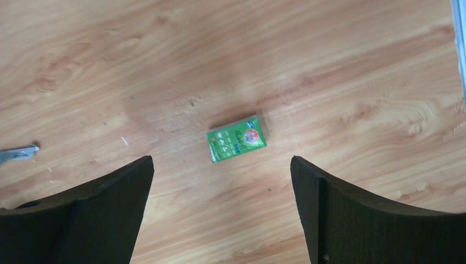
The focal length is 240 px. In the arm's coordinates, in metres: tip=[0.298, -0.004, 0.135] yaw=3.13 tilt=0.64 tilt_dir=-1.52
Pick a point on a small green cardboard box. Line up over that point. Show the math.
Small green cardboard box: pixel (235, 138)
Where the gripper would land: (229, 128)
Gap right in the image ≈ 0.006 m
Gap up in the image ≈ -0.011 m
Image right, in the arm's axes = (cos(yaw), sin(yaw)) = (cos(3.13), sin(3.13)) = (-1.000, 0.012)
Image up, in the arm's axes = (-sin(yaw), cos(yaw)) = (-0.012, -1.000)
Move = gap right × image right + gap up × image up = 0.006 × (-1.000, 0.012) + (-0.011) × (-0.012, -1.000) = (-0.006, 0.011) m
Target = tip + move = (0.298, -0.004) + (-0.006, 0.011) = (0.292, 0.007) m
Length of the move = √((-0.006)² + 0.011²) = 0.013 m
Lined up before the move (within 0.02 m)? 0.013 < 0.02, so yes
